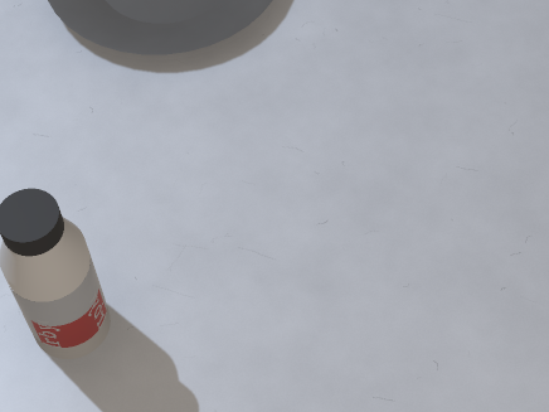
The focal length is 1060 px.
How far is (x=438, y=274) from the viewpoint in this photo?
1.992 feet

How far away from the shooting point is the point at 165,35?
0.694 metres

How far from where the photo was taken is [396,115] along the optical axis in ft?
2.195

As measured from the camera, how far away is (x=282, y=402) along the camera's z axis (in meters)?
0.567

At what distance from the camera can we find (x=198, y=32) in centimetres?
69.5

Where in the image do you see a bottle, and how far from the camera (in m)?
[52, 275], 0.512 m

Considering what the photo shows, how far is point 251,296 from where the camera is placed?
23.69 inches

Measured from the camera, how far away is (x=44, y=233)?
1.613 feet

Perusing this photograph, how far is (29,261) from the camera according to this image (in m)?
0.504
